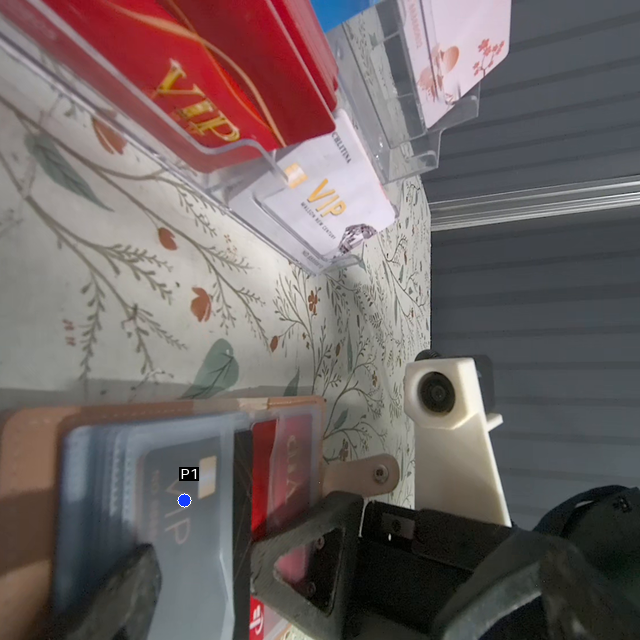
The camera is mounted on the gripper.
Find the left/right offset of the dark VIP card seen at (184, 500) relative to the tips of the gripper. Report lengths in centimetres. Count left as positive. 5
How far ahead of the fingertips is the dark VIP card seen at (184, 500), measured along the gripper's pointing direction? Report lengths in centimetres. 2
